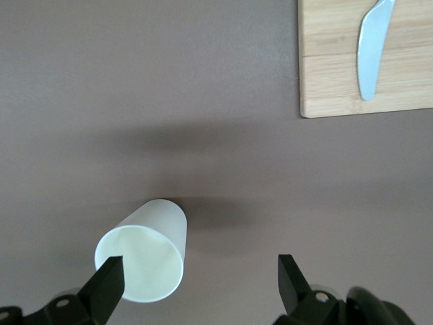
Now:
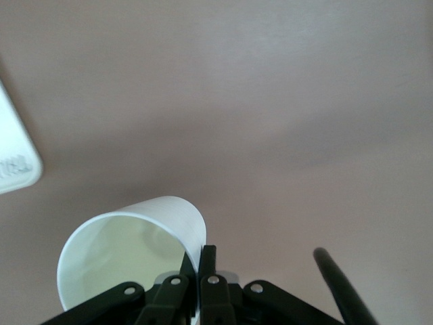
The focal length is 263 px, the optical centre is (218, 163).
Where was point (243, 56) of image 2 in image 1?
[35, 36]
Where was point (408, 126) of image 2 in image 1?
[246, 177]
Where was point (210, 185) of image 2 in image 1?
out of view
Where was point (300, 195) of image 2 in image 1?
[103, 231]
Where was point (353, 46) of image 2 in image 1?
[178, 55]
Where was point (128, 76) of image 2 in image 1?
out of view
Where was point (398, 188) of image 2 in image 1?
[229, 252]
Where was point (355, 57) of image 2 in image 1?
[180, 70]
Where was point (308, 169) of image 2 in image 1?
[114, 201]
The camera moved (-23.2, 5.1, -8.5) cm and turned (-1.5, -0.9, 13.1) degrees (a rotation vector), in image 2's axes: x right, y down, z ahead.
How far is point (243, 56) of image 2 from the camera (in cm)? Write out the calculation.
Same point in image 1: (35, 36)
Lens distortion: small
Corrected for the turn = (35, 36) rotated by (1.5, 0.9, -13.1) degrees = (14, 74)
Shift in x = 14 − 243 = -229 px
Pixels from centre = 14 − 218 = -204 px
Depth = (focal length × move right − pixels from centre × move ahead) / shift = (263 × (-23.2) − (-204) × (-8.5)) / (-229) = (-6101.6 − 1734) / (-229) = -7835.6 / (-229) = 34.2 cm
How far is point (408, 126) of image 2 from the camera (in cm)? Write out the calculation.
Same point in image 1: (246, 177)
Lens distortion: small
Corrected for the turn = (246, 177) rotated by (1.5, 0.9, -13.1) degrees = (252, 163)
Shift in x = 252 − 408 = -156 px
Pixels from centre = 252 − 218 = 34 px
Depth = (focal length × move right − pixels from centre × move ahead) / shift = (263 × (-23.2) − 34 × (-8.5)) / (-156) = (-6101.6 − (-289)) / (-156) = -5812.6 / (-156) = 37.3 cm
